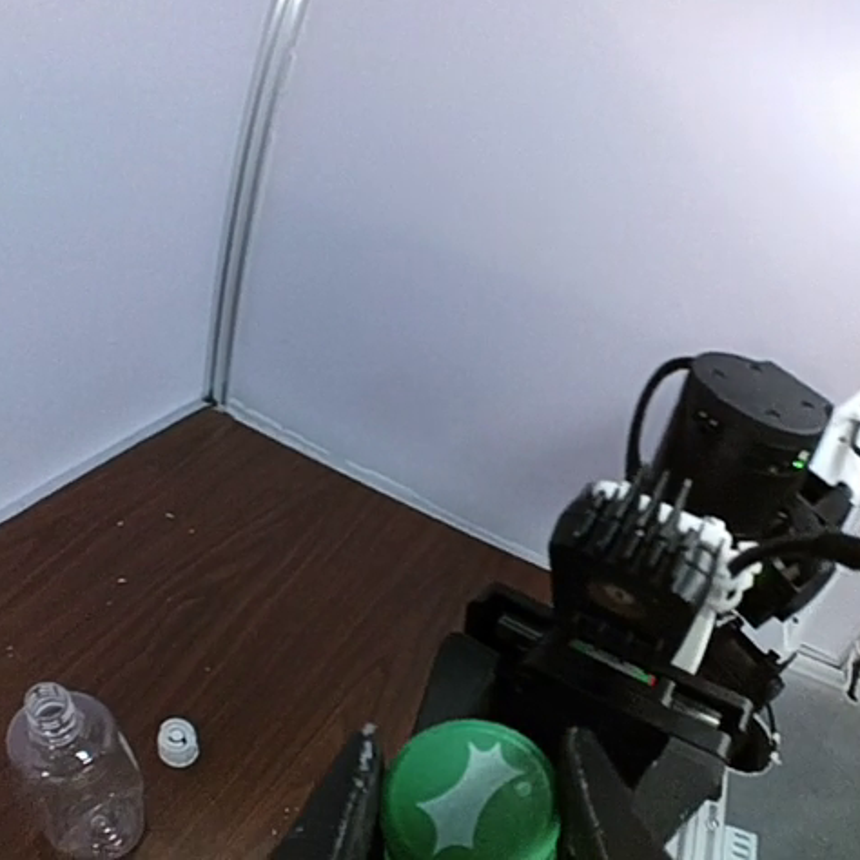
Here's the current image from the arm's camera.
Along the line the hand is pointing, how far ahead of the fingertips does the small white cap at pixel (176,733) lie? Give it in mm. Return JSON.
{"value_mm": 205}
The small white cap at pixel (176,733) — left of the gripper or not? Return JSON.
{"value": true}
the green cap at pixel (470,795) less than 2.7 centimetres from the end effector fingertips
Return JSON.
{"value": true}
